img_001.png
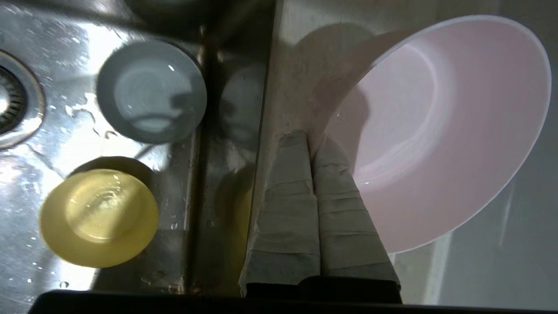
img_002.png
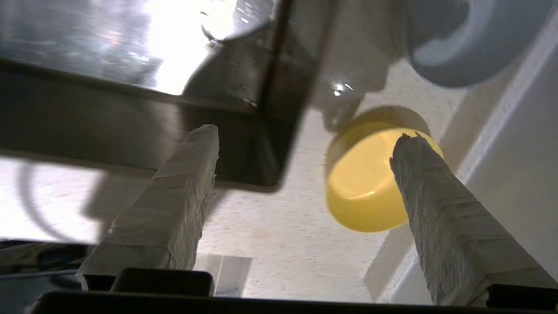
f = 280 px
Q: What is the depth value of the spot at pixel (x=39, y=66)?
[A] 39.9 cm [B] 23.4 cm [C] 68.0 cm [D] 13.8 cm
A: [A]
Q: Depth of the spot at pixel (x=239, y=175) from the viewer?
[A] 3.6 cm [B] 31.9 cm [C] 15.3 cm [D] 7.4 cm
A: [B]
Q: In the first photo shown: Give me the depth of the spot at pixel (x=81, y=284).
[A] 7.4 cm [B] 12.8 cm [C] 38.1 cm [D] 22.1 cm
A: [C]
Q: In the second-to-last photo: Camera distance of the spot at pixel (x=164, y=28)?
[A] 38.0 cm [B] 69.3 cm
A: [A]
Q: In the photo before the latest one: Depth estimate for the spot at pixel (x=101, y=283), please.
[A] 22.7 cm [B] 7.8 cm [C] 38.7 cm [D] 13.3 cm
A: [C]
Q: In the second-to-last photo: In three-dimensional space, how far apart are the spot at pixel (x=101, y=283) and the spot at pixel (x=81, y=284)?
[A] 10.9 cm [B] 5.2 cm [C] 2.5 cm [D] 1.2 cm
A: [C]
